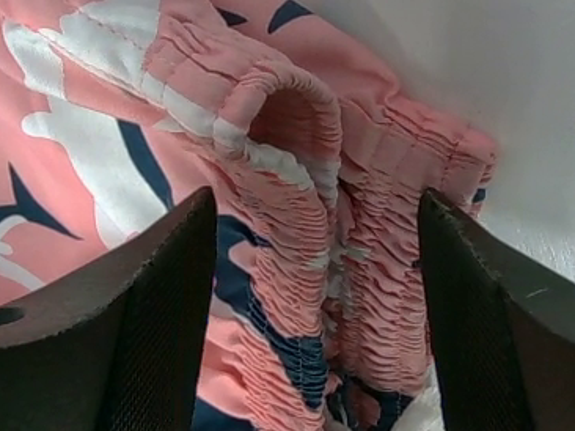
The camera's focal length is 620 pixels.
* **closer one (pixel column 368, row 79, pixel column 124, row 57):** Pixel column 124, row 57
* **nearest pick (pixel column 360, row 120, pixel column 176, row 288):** Pixel column 176, row 288
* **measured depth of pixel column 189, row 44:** 119 millimeters
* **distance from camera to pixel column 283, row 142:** 132 millimeters
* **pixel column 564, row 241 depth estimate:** 144 millimeters
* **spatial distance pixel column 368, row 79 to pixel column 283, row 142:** 28 millimeters
